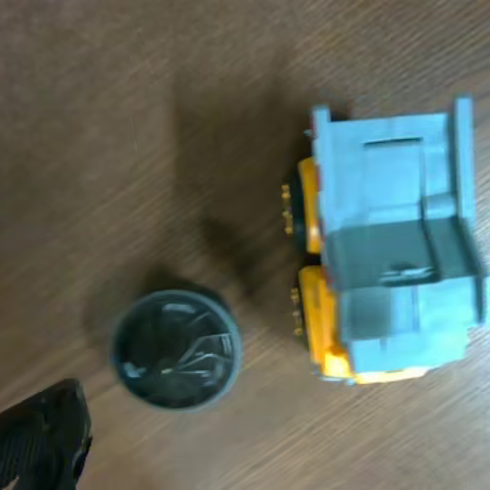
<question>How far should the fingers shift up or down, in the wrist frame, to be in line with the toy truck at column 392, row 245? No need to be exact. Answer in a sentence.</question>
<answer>Move 16 millimetres up.</answer>
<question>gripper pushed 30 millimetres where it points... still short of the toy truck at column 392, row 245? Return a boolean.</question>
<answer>True</answer>
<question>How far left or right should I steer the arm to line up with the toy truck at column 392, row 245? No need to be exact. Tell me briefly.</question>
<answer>From here, 27 millimetres to the right.</answer>
